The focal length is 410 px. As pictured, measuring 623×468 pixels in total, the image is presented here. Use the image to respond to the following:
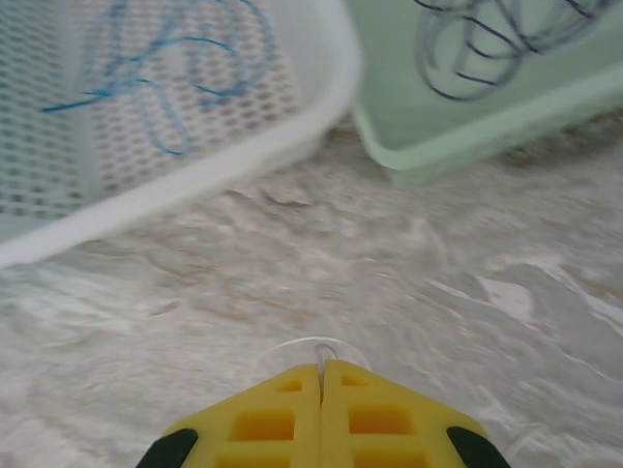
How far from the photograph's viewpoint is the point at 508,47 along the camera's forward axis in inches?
10.63

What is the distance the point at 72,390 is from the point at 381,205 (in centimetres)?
27.0

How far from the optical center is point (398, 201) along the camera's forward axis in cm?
27.3

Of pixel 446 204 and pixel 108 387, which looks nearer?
pixel 446 204

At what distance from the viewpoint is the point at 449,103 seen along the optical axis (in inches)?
10.77

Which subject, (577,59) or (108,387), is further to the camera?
(108,387)

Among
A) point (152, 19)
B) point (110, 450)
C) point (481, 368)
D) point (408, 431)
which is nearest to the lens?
point (408, 431)

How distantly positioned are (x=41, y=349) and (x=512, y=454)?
13.56 inches

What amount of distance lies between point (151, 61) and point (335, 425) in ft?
1.168

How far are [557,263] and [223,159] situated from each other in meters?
0.205

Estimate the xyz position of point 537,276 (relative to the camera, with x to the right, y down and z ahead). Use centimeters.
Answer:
(13.8, 2.6, 24.3)

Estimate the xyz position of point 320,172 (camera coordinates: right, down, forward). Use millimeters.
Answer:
(6, -44, 291)

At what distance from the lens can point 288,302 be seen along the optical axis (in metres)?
0.279

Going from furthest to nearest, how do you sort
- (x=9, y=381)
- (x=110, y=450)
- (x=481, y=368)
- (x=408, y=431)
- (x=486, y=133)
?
(x=9, y=381), (x=110, y=450), (x=481, y=368), (x=486, y=133), (x=408, y=431)

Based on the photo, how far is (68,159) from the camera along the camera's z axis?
322 millimetres

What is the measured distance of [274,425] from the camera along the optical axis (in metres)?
0.073

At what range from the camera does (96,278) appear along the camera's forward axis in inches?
12.66

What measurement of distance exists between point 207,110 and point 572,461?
0.333 meters

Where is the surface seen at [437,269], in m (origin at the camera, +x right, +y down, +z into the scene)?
(0.081, 0.023, 0.259)

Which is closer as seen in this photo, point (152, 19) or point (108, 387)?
point (108, 387)

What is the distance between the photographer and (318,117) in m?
0.183

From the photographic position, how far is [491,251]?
0.829ft

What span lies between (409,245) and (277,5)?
0.212 metres
